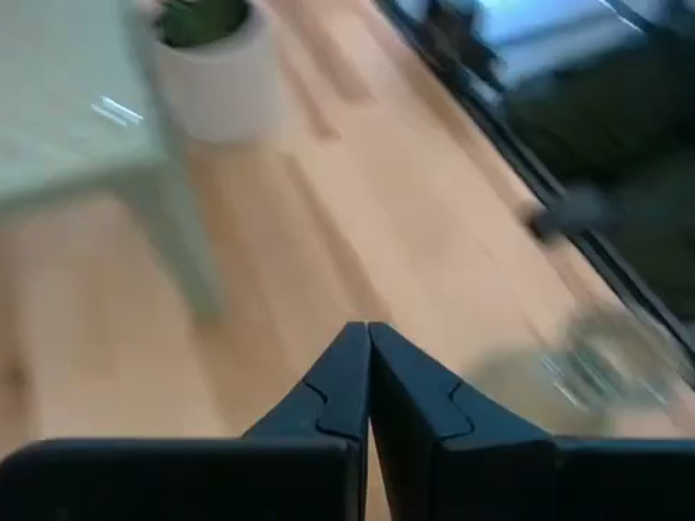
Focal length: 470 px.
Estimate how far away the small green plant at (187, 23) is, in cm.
29.1
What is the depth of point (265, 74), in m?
0.32
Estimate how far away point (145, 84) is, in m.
0.18
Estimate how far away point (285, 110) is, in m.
0.37
